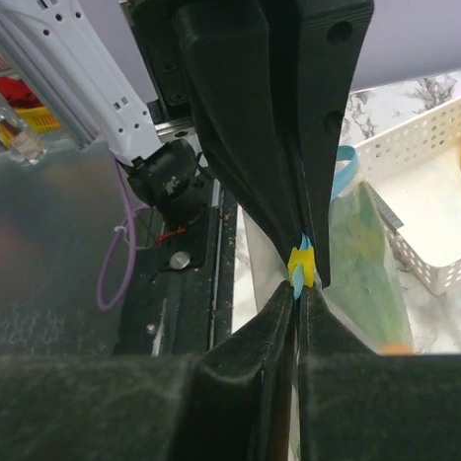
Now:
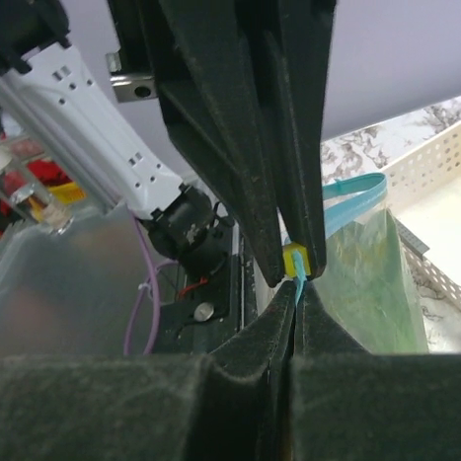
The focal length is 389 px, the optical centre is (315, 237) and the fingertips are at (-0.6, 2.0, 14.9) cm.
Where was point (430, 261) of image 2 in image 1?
[403, 236]
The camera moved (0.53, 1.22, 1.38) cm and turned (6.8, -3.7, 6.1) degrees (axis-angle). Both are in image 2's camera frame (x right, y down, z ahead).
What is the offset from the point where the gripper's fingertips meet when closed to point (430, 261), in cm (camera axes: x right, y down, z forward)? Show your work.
In image 1: (403, 236)
Lens distortion: small
Without the rotation = (403, 236) rotated by (-6.8, 3.7, -6.1) degrees = (432, 272)
Parallax in y = 272 - 261 = 11 px
Pixels from centre = 272 - 237 = 35 px
Depth = (focal length × move down - pixels from centre × move ahead) / parallax = (389 × 1.22 - 35 × 1.38) / 11 = (474.58 - 48.3) / 11 = 426.28 / 11 = 38.8 cm
Right of the camera = (x - centre x) × depth / focal length = (430 - 315) × 38.8 / 389 = 11.5 cm
Down from the camera = (y - centre y) × depth / focal length = (261 - 237) × 38.8 / 389 = 2.4 cm
Offset = (right, down, depth) - fingertips = (11.5, 2.4, 38.8) - (-0.6, 2.0, 14.9) = (12.1, 0.4, 23.9) cm
Would closing now pinch that exact spot? no
